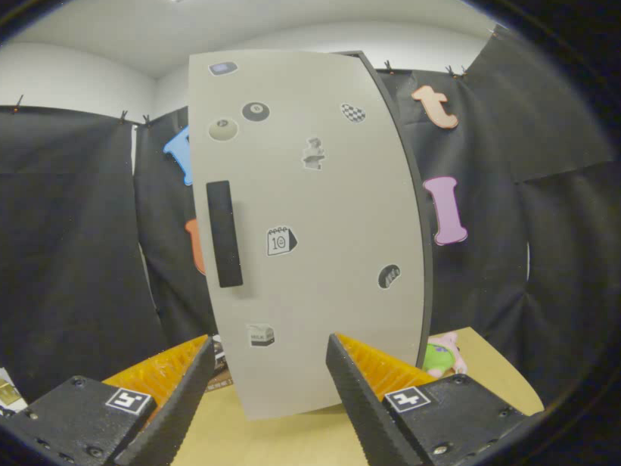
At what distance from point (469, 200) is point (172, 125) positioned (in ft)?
4.209

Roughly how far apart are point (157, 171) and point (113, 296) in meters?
0.647

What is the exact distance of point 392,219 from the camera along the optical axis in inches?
8.95

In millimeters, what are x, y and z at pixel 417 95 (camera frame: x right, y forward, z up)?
(480, 773, 643)

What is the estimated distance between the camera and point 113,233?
0.754 m

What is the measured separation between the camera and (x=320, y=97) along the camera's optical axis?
0.703ft

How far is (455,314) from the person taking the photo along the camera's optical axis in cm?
81.7

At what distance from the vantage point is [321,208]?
20.9 centimetres

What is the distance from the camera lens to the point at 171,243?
34.46 inches

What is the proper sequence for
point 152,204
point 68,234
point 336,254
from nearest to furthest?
point 336,254 → point 68,234 → point 152,204

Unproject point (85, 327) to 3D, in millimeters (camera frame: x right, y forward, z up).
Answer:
(-816, 536, -410)

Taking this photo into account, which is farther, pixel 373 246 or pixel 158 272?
pixel 158 272

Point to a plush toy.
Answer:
[442,354]

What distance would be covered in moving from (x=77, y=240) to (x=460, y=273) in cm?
147.2

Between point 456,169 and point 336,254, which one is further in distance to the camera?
point 456,169

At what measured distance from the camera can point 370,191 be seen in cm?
22.2

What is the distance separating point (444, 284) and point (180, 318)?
3.651ft

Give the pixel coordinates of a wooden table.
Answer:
(287, 452)

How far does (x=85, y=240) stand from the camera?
0.626 meters
